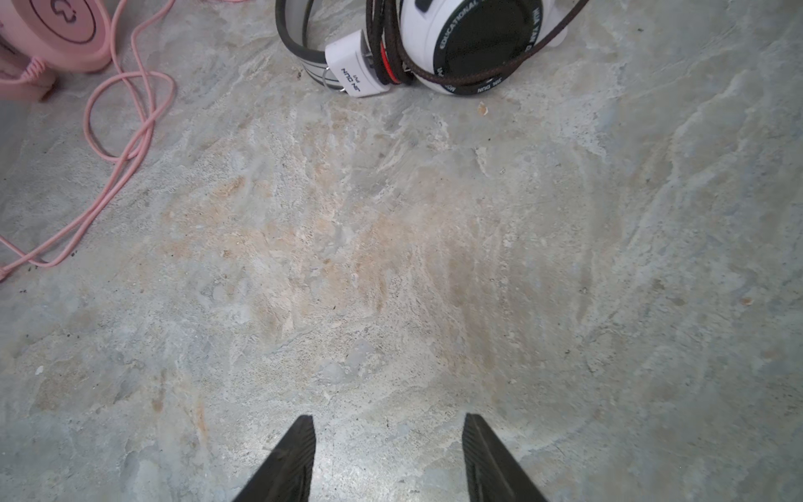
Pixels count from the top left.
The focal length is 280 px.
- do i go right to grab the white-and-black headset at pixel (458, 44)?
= Yep.
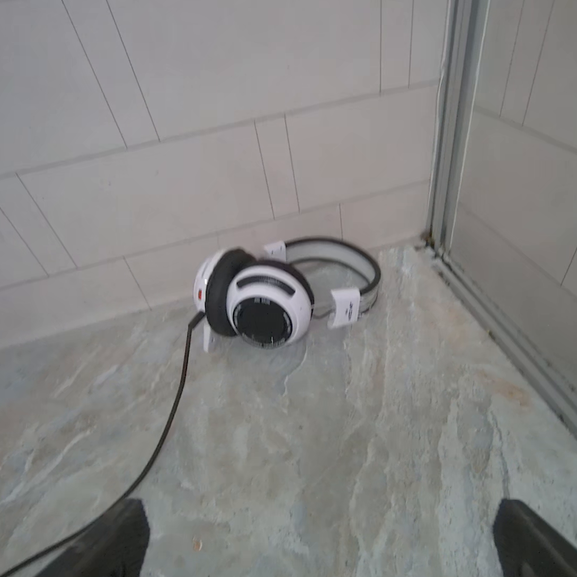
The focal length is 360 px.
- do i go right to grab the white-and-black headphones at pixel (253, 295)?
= Nope.
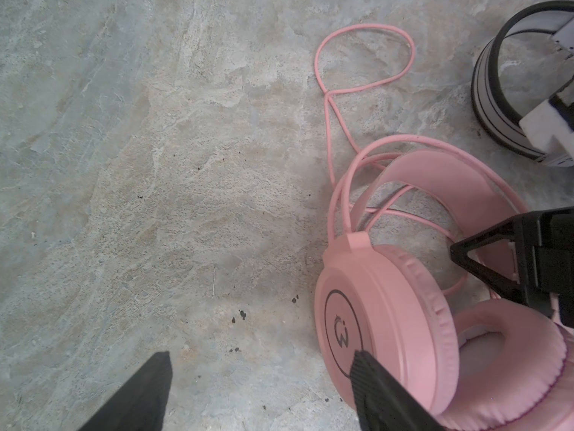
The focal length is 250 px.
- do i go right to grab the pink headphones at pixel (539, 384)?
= Yep.
